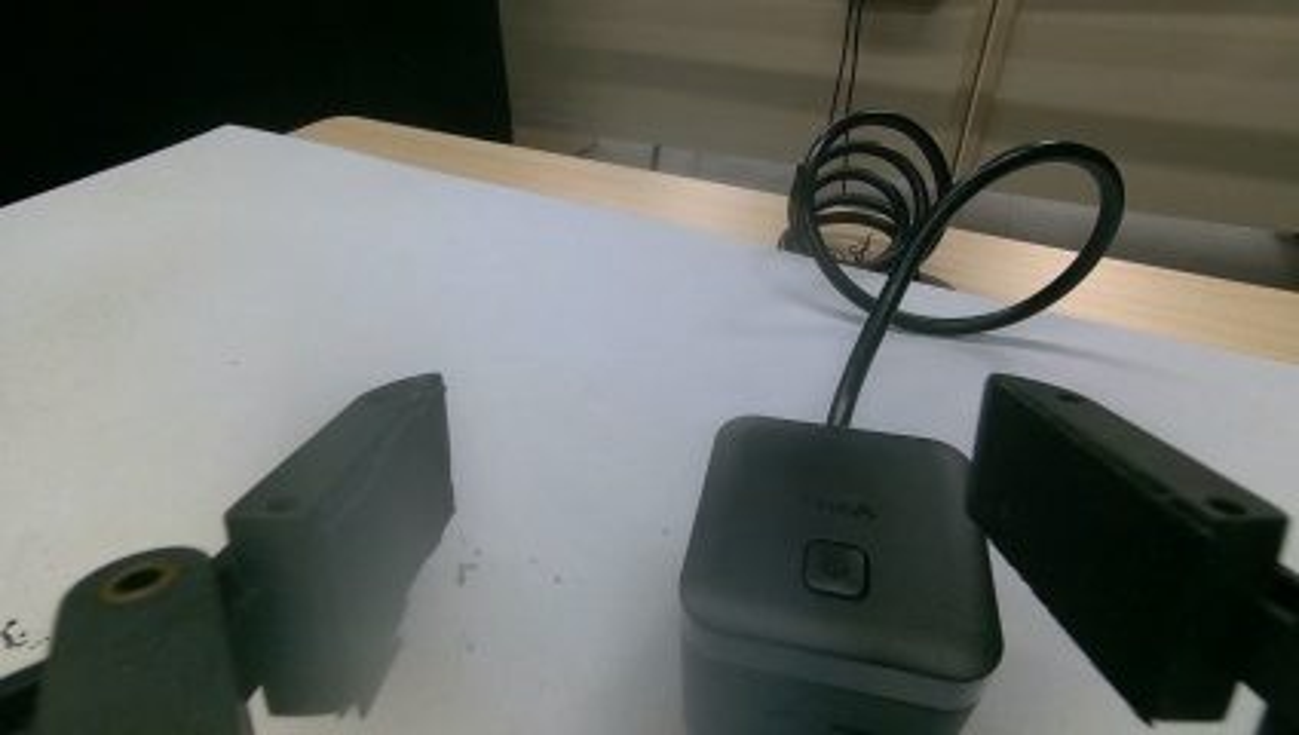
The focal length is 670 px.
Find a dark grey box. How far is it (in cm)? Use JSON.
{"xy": [840, 589], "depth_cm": 12.7}
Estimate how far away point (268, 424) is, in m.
0.259
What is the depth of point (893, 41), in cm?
122.2
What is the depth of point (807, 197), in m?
0.296
